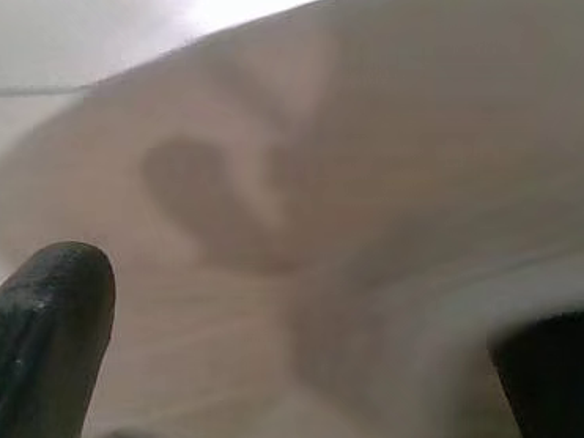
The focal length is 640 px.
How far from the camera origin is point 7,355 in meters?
0.063

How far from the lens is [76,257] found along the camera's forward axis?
3.50 inches

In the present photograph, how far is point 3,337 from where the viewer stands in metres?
0.065

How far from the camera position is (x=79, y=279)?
0.277 ft

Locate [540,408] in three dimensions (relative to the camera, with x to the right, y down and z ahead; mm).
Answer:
(30, 23, 78)

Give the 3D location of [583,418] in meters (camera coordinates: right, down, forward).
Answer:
(0.033, 0.022, 0.073)

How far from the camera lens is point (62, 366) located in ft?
0.230

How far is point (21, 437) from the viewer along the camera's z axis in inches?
2.33

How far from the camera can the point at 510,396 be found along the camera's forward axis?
0.269 ft

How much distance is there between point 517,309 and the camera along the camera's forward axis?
0.277ft

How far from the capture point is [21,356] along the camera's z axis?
64 mm
